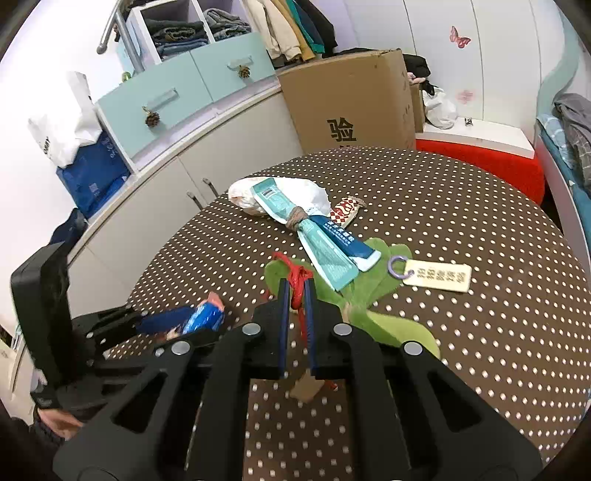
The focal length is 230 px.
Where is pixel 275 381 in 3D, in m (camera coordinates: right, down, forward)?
(-0.016, 0.114, 0.141)

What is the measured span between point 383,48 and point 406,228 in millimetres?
1329

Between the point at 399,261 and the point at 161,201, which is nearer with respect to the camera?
the point at 399,261

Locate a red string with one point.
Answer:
(300, 276)

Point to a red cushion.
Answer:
(487, 159)

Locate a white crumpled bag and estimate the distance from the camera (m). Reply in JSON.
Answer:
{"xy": [299, 191], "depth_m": 0.248}

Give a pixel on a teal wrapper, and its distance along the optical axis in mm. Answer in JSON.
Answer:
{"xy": [325, 244], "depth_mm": 195}

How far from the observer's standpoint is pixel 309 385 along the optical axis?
132 mm

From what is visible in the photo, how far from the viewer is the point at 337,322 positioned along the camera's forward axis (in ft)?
0.273

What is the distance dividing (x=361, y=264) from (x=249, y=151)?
720mm

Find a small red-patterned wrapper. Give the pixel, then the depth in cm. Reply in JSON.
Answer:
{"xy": [345, 213], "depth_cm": 23.2}

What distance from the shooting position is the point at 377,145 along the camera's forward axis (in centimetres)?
77.2

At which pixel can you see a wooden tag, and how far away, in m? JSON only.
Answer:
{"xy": [439, 278], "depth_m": 0.149}

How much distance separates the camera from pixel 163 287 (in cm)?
25.6

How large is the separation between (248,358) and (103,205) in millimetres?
763

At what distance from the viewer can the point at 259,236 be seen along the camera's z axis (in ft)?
0.876

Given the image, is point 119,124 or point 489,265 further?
point 119,124

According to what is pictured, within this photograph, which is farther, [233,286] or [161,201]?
[161,201]

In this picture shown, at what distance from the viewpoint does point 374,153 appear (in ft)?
1.055

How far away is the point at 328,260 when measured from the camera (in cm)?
19.2

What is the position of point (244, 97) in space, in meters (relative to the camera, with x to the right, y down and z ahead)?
(-0.217, -0.539, 0.814)

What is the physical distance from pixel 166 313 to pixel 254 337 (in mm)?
150

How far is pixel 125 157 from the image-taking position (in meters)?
0.537
